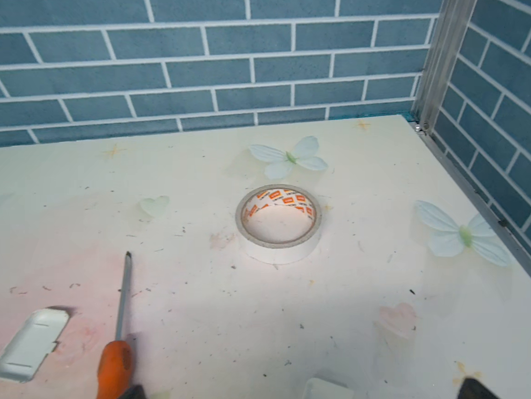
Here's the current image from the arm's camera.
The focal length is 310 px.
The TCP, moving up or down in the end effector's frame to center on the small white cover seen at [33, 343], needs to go 11.9 cm down.
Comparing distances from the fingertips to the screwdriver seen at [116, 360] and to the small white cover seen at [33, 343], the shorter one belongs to the screwdriver.
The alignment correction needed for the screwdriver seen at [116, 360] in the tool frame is 13.8 cm left and 11.2 cm down.
